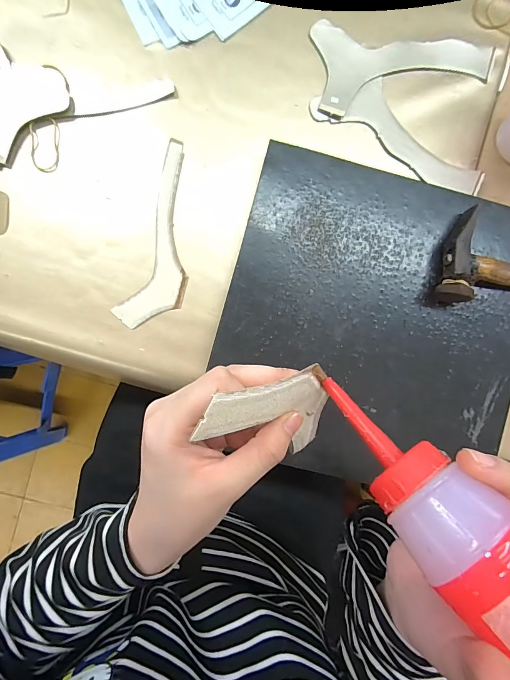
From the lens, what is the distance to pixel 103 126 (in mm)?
352

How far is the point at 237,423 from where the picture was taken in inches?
6.57

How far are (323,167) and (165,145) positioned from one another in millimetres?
160

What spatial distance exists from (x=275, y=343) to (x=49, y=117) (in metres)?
0.313

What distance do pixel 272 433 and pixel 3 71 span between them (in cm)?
42.7

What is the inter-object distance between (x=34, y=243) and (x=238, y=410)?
313mm

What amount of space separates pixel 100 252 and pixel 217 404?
272 mm

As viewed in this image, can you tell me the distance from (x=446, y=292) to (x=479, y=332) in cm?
6.4

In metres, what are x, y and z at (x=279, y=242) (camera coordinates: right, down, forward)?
(0.023, -0.093, 0.338)

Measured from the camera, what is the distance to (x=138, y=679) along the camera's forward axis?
0.703 ft

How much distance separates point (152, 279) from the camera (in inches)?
14.06

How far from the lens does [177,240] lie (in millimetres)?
357

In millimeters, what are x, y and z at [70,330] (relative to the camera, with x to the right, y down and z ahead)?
(-186, -9, 353)

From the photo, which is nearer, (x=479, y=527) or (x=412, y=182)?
(x=479, y=527)

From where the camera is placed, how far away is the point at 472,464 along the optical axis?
0.142 metres

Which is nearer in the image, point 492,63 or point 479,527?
point 479,527

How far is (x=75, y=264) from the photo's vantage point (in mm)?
353

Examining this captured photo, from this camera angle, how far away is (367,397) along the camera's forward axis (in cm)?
34.5

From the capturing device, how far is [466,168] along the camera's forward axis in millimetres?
368

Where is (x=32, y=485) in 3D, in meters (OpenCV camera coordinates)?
(-0.657, 0.430, 1.036)
